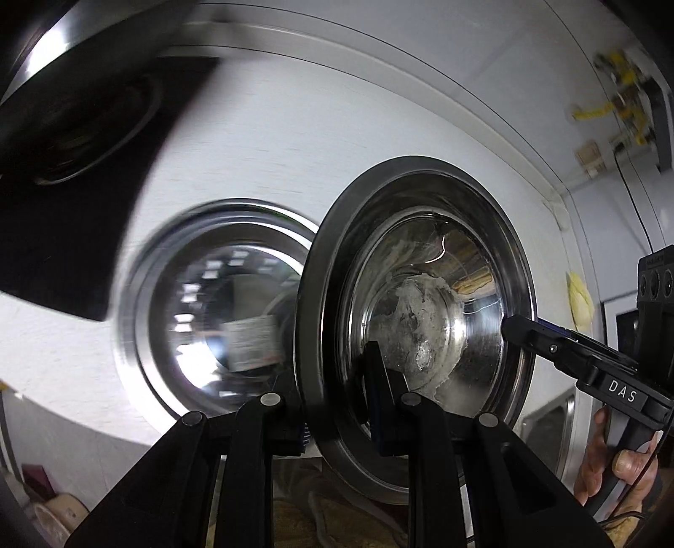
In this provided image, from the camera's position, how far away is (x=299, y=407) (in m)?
0.079

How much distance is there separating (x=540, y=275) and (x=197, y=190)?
64.0cm

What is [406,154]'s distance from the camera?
345 millimetres

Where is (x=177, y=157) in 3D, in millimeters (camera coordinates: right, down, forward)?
(-169, -134, 209)

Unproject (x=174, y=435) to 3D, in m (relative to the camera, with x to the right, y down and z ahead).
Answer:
(-0.049, 0.044, 0.056)

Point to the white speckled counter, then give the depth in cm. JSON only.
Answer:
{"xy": [274, 138], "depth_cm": 26.1}

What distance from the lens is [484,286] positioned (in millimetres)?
166

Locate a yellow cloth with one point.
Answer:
[578, 294]

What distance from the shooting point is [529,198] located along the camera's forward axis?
547 millimetres

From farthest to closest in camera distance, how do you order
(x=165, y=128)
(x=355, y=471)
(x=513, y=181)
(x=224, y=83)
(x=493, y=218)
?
(x=513, y=181) > (x=224, y=83) > (x=165, y=128) > (x=493, y=218) > (x=355, y=471)

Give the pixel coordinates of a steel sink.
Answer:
(548, 429)

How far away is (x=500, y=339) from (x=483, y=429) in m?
0.127

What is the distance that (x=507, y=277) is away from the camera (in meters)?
0.162

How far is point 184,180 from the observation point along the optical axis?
0.684 feet

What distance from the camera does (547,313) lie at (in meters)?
0.438

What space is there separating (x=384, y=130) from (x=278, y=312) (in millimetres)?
313

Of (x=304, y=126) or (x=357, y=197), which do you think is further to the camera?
(x=304, y=126)

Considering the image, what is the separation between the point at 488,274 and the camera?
0.164 m

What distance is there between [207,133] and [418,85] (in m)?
0.399

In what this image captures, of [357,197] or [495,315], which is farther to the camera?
[495,315]

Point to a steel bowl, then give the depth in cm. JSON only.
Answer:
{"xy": [420, 320], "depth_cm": 16.3}
